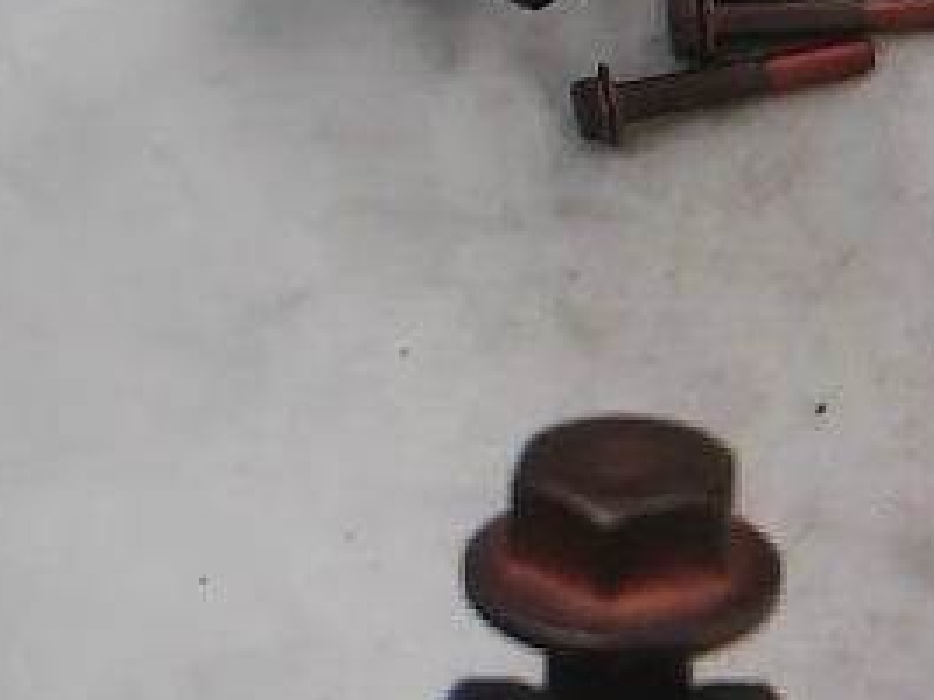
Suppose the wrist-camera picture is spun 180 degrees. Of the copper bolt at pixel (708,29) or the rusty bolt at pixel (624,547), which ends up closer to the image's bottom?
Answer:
The copper bolt.
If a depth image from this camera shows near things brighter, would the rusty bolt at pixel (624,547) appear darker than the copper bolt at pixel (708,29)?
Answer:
No.
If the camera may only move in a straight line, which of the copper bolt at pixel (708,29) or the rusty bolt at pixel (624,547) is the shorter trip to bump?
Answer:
The rusty bolt.
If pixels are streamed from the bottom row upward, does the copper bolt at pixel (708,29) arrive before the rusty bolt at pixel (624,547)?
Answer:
No.
